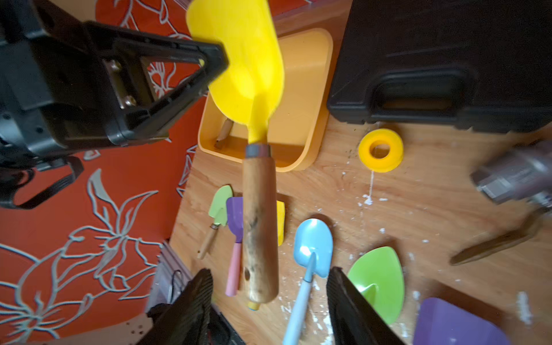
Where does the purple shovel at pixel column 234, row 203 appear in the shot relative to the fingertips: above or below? The purple shovel at pixel column 234, row 203 appears above the fingertips in the shot.
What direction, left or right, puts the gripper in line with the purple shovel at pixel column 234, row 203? Hmm, left.
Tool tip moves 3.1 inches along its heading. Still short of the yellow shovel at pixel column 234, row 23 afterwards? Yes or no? yes
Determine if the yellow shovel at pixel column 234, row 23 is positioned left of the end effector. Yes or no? yes
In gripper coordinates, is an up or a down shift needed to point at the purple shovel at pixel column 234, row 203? It's down.
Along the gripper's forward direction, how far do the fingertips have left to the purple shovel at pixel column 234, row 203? It's 32.6 centimeters.
